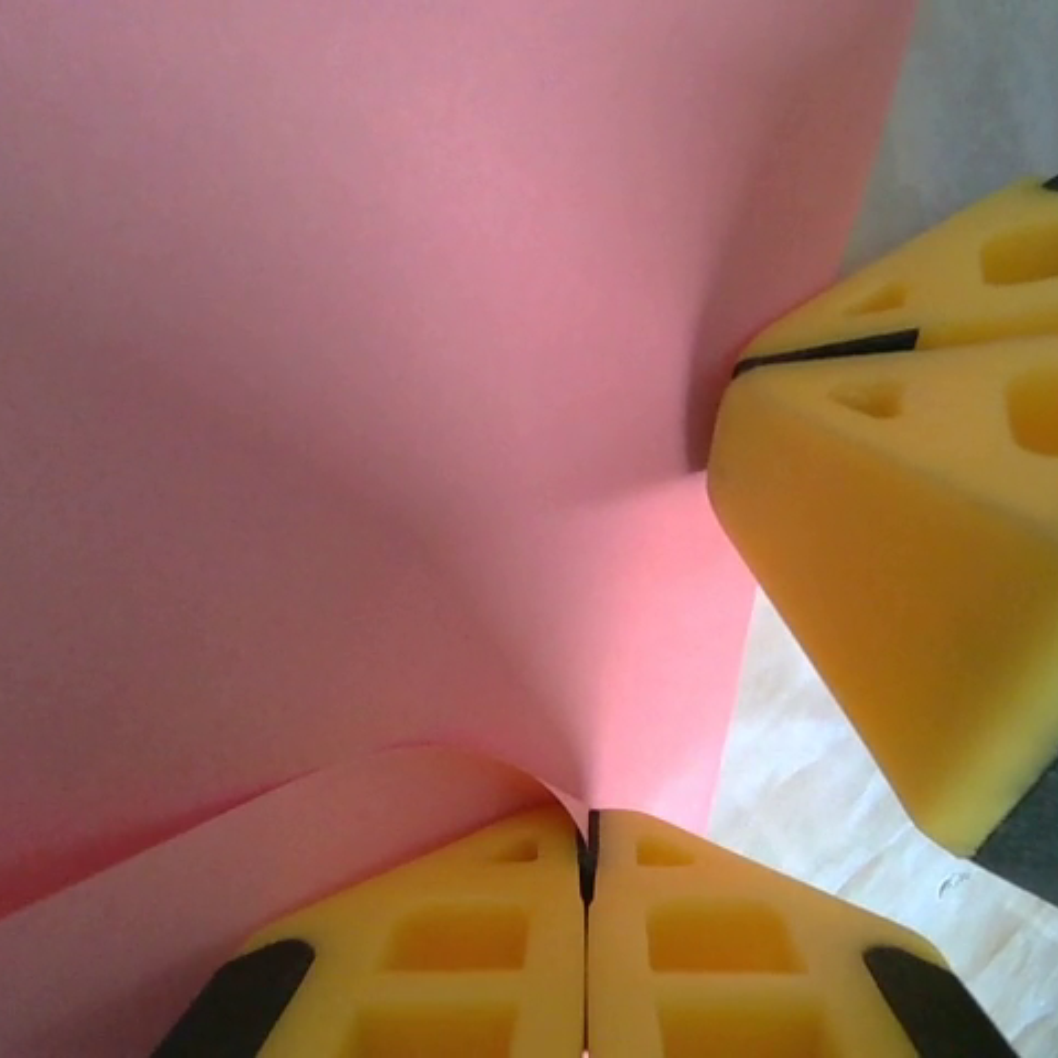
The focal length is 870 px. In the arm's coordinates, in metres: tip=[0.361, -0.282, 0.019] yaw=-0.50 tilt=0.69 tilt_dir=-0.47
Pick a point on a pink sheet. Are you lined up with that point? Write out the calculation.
Pink sheet: at (320, 320)
Spot straight below the gripper: (577, 841)
Error right in the image ≈ -0.022 m
Error up in the image ≈ 0.060 m
Image right, in the arm's axes = (cos(yaw), sin(yaw)) = (cos(-0.50), sin(-0.50)) = (0.878, -0.479)
Image up, in the arm's axes = (-sin(yaw), cos(yaw)) = (0.479, 0.878)
Move = error right × image right + error up × image up = -0.022 × (0.878, -0.479) + 0.060 × (0.479, 0.878) = (0.009, 0.063) m
Goal = tip + move = (0.361, -0.282) + (0.009, 0.063) = (0.370, -0.219) m
Length of the move = √(0.009² + 0.063²) = 0.064 m
Lined up (within 0.02 m)? 0.064 ≥ 0.02, so no
